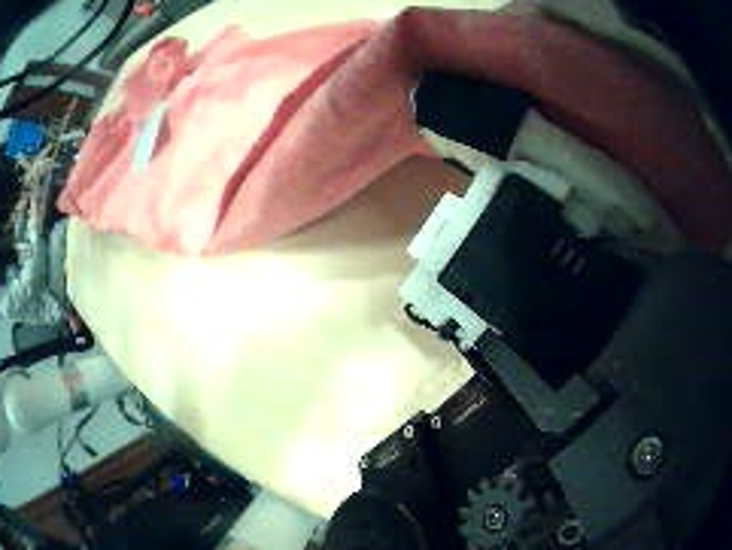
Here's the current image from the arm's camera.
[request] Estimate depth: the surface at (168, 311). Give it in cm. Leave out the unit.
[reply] 22
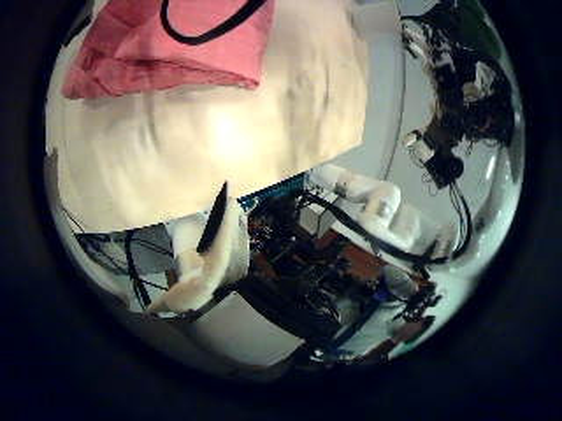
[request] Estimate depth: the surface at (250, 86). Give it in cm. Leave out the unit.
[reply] 22
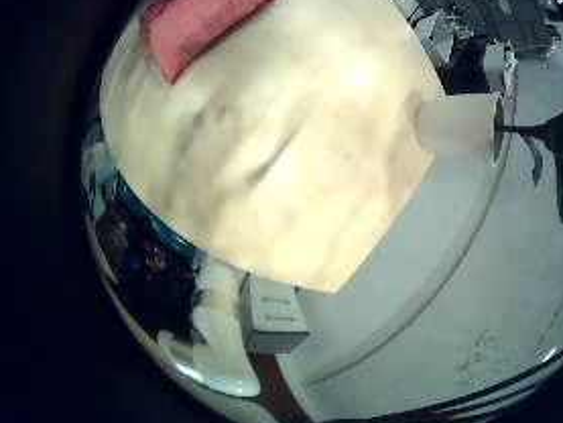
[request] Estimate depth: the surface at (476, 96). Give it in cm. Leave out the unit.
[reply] 6
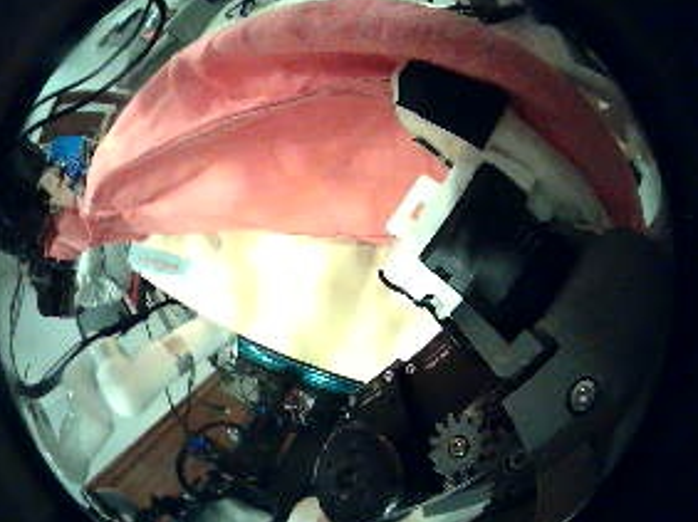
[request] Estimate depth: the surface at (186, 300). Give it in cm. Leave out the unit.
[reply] 35
